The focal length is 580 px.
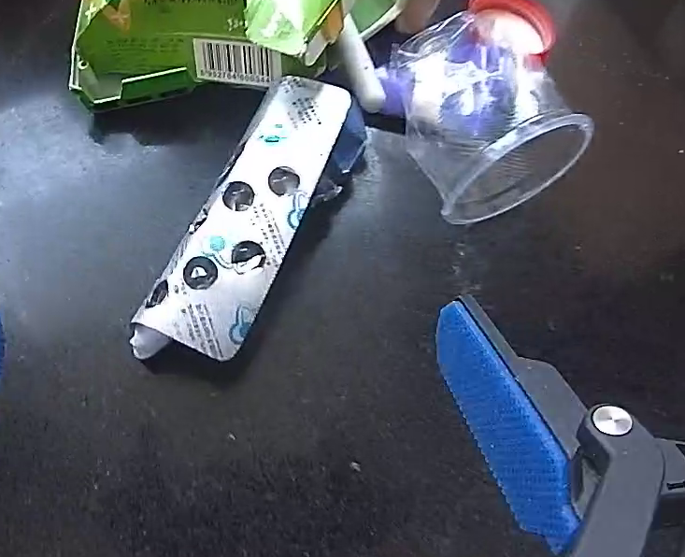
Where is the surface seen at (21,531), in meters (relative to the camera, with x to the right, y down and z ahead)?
(-0.107, 0.099, 0.172)

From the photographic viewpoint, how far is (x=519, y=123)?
0.191 meters

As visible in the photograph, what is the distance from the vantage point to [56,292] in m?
0.206

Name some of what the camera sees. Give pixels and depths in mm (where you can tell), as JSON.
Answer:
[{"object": "silver blister pack", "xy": [254, 228], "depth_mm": 188}, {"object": "clear plastic cup", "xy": [492, 125]}, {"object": "green wrapper", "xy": [203, 27], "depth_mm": 212}]

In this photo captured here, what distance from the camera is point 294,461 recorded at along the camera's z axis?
0.652 feet

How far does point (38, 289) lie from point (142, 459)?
3.12 inches

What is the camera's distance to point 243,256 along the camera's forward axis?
0.187 m

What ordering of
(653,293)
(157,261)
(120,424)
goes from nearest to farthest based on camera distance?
(120,424), (157,261), (653,293)

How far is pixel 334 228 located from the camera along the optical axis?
0.765ft

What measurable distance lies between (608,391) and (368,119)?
0.162 m

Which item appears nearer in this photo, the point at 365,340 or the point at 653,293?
the point at 365,340

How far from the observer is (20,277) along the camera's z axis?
205 mm

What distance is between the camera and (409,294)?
0.745 feet

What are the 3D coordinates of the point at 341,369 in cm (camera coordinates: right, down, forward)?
(0.0, 3.4, 21.3)

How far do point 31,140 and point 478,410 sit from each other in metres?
0.223

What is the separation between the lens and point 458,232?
0.787 feet

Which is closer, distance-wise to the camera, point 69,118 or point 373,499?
point 373,499

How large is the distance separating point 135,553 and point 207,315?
9.1 centimetres
